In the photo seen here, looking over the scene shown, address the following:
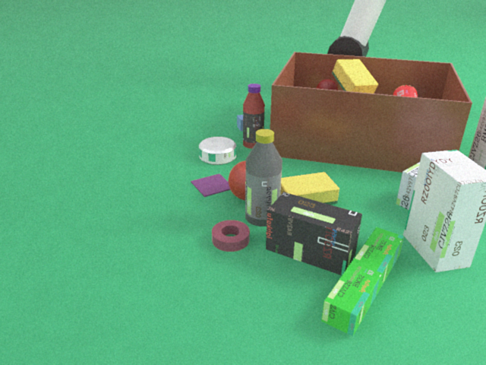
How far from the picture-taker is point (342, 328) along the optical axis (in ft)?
1.944

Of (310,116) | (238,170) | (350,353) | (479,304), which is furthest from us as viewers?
(310,116)

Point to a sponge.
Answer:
(312,187)

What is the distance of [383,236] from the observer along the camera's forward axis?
28.10 inches

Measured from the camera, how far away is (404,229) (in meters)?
0.795

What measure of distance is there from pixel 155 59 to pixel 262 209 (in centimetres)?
118.8

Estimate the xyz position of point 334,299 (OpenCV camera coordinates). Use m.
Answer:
(0.122, 0.156, 0.592)

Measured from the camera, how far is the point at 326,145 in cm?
99.3

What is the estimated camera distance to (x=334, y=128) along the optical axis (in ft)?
3.178

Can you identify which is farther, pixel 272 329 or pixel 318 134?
pixel 318 134

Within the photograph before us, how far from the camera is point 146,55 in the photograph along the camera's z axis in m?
1.830

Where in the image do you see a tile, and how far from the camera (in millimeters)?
(211, 185), 919 millimeters

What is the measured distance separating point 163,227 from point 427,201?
0.444 meters

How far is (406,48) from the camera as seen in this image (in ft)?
6.428

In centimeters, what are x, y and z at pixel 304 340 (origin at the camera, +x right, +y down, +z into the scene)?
(8.0, 20.6, 58.2)

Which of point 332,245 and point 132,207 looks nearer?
point 332,245

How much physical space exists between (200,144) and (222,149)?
0.056 metres

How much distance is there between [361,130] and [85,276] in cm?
62.1

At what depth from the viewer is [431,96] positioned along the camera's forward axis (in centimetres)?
116.8
